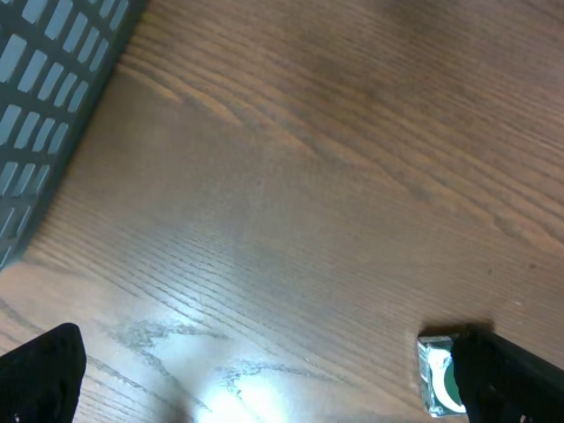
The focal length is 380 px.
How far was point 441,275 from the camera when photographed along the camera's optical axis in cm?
35.3

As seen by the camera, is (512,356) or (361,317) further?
(361,317)

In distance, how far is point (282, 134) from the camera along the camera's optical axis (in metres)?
0.348

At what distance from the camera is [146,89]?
34.4cm

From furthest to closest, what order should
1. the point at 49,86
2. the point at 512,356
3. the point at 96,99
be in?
the point at 96,99, the point at 49,86, the point at 512,356

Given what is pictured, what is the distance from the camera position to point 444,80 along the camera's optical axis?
13.77 inches

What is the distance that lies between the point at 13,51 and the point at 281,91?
208 mm

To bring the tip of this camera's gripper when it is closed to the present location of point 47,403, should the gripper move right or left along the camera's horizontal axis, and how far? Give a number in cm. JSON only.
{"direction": "left", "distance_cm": 4.8}

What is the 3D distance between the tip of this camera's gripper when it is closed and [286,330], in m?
0.267

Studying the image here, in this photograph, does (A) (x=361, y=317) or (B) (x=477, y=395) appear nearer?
(B) (x=477, y=395)

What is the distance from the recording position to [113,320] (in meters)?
0.348

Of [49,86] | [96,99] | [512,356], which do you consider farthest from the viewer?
[96,99]

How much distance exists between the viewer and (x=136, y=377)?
0.349 m

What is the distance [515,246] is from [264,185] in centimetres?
23.4

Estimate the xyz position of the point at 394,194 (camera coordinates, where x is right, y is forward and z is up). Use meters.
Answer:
(0.101, 0.351, 0.015)

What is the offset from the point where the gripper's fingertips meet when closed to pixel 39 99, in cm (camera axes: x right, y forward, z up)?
(-15.4, 14.7, 10.8)

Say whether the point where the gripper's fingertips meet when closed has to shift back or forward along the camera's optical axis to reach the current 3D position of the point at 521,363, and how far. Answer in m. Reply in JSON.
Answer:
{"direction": "back", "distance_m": 0.022}

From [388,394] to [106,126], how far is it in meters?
0.359

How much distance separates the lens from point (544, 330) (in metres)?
0.355

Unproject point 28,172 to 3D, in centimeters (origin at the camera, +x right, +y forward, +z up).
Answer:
(-18.9, 27.4, 2.9)

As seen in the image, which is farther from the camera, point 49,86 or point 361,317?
point 361,317

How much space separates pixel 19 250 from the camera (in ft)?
1.082

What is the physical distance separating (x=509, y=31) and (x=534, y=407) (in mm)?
381

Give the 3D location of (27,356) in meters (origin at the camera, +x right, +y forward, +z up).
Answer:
(-0.052, 0.075, -0.030)

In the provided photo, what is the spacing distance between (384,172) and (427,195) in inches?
1.73

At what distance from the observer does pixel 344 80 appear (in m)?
0.348

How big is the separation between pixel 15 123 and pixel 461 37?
0.364 metres
